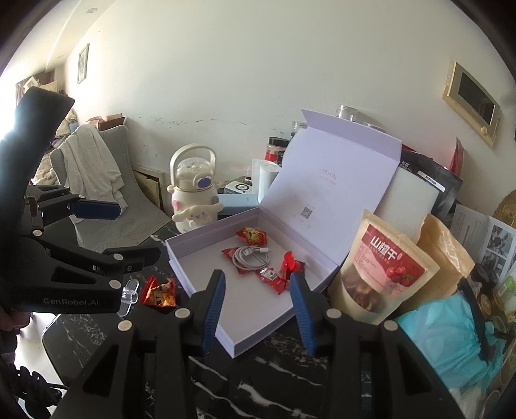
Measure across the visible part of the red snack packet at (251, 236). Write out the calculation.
Physical span ≈ 6.1 cm
Opposite edges: (237, 235), (266, 238)
Span in pixels = √((266 − 237)² + (238 − 235)²) = 29 px
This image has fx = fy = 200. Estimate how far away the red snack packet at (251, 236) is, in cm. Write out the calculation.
Depth = focal length × physical span / span in pixels = 200 × 6.1 / 29 = 42.1 cm
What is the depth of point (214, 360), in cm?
22.9
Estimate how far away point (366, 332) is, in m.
0.066
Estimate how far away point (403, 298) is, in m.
0.218
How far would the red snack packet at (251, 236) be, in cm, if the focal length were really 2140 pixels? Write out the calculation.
Depth = focal length × physical span / span in pixels = 2140 × 6.1 / 29 = 450.1 cm
